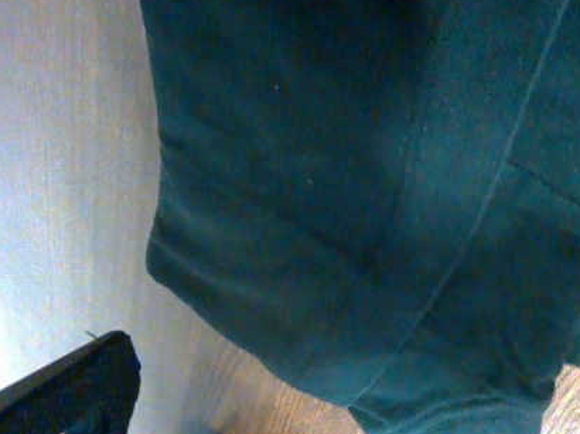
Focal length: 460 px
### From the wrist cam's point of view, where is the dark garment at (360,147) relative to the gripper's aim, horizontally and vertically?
Shift 0.1 centimeters right and 2.4 centimeters up.

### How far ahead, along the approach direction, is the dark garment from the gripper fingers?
It's 6.0 centimeters.

